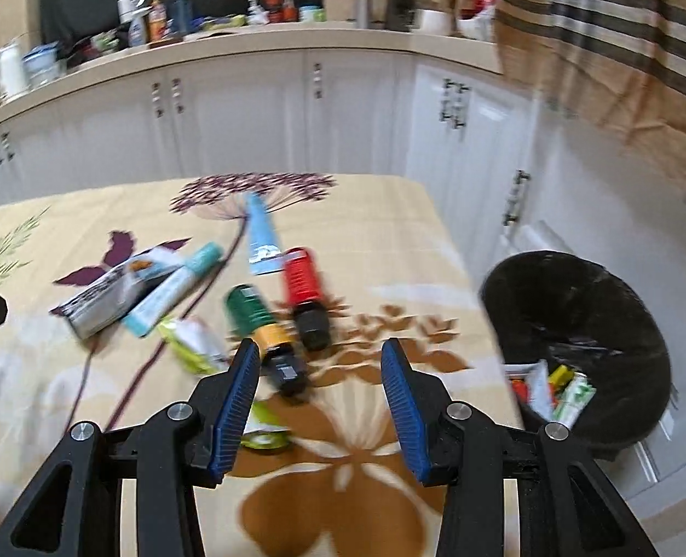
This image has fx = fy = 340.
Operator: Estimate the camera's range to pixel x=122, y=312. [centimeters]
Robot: 19 cm
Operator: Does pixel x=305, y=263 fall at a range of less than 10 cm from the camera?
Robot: no
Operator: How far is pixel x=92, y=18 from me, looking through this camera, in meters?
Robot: 0.90 m
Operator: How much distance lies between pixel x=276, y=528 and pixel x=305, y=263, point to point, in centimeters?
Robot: 15 cm
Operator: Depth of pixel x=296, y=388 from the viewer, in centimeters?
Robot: 16 cm
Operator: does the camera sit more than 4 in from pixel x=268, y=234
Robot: yes
